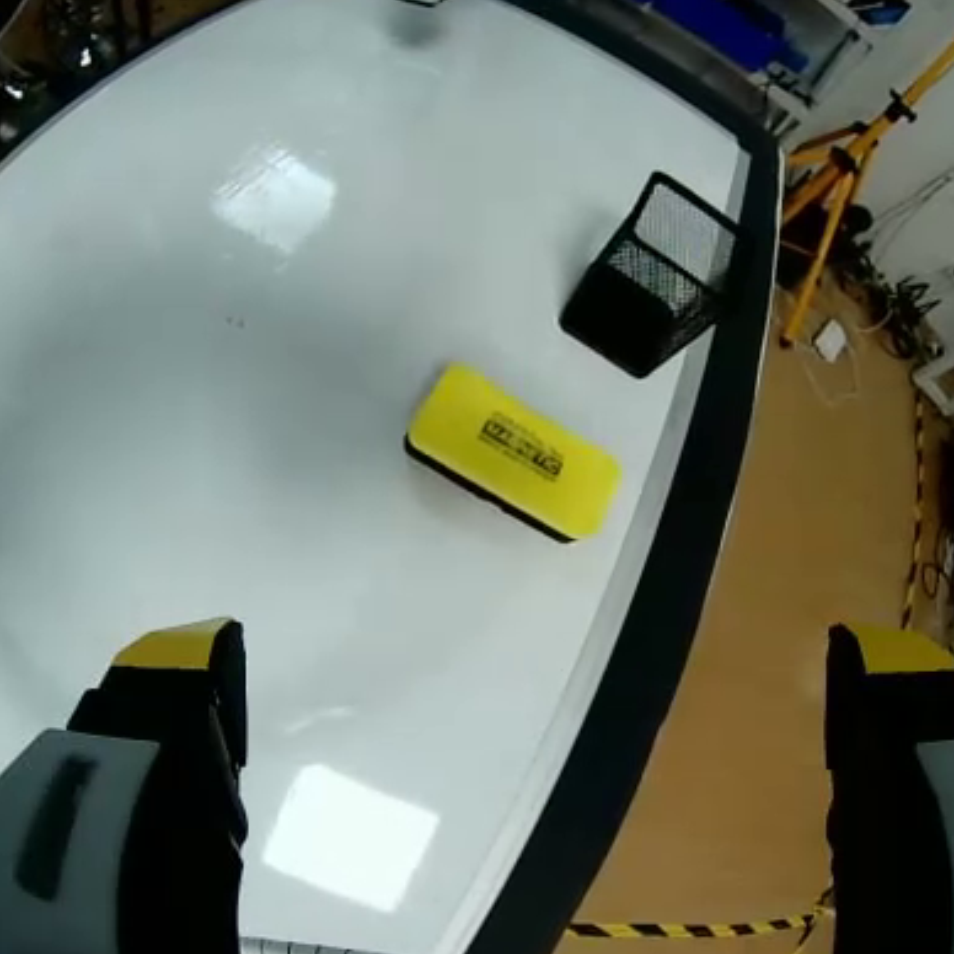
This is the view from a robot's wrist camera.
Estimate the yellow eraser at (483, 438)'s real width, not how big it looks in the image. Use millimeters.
About 52mm, judging by the image.
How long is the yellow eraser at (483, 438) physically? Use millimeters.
112mm or so.
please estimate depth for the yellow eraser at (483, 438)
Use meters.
Its depth is about 0.262m.
